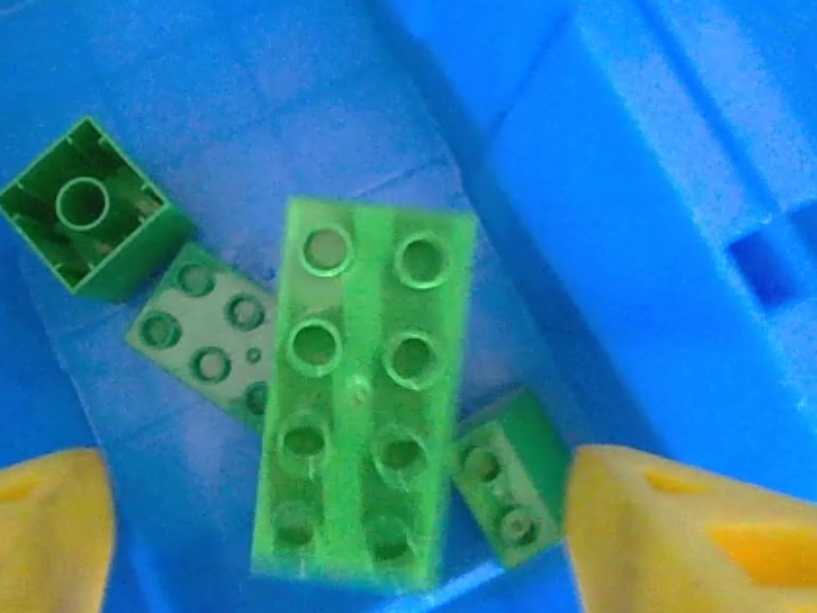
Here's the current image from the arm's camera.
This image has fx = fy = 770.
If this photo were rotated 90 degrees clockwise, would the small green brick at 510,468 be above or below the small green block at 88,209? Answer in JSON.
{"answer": "below"}
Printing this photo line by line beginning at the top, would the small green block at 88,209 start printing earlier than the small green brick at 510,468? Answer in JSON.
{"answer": "yes"}
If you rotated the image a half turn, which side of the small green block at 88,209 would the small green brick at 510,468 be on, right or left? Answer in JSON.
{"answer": "left"}
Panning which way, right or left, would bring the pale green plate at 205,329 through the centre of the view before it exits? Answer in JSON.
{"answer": "left"}
